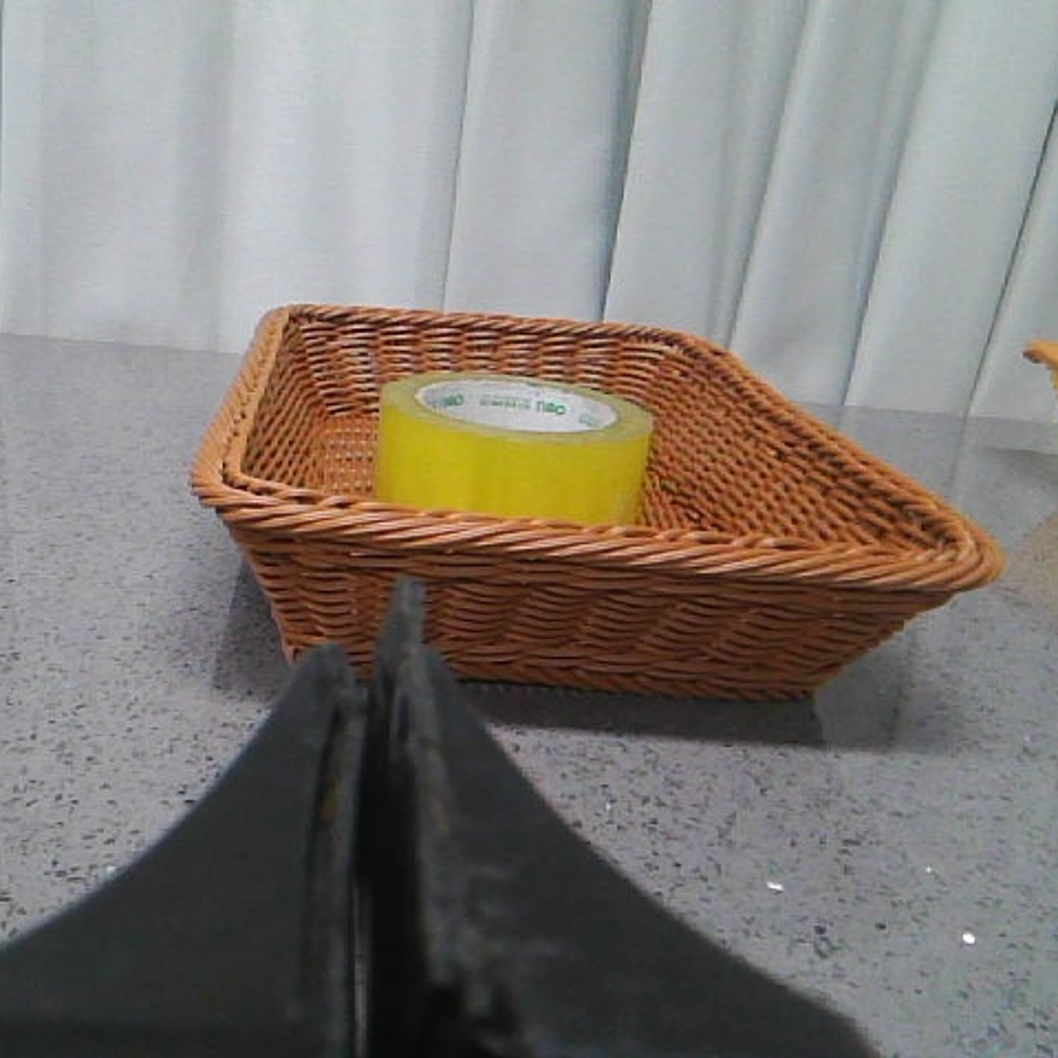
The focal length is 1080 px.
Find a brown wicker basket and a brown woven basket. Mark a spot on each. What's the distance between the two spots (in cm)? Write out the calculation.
Brown wicker basket: at (600, 563), depth ≈ 29.5 cm
Brown woven basket: at (843, 578), depth ≈ 29.9 cm
Difference in the image plane ≈ 6.7 cm
Depth difference = 29.9 - 29.5 = 0.4 cm
Straight-line distance = √(difference in the image plane² + depth difference²) = √(6.7² + 0.4²) = 6.7 cm
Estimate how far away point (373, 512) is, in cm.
29.8
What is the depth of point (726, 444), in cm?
49.4
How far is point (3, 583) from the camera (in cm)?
39.0
